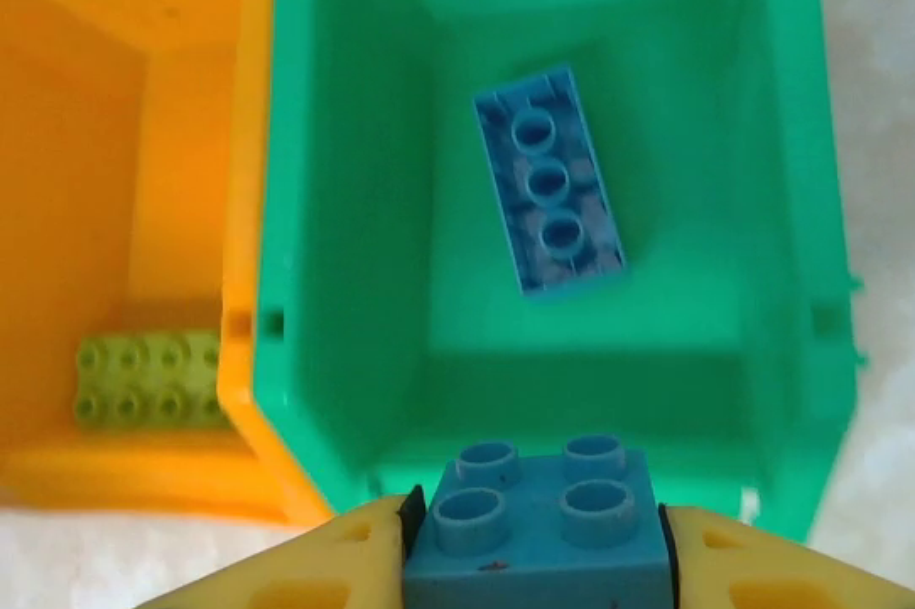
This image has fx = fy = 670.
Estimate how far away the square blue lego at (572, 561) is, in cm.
7.3
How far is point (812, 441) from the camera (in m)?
0.13
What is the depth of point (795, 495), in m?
0.14
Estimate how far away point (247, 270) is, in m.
0.15
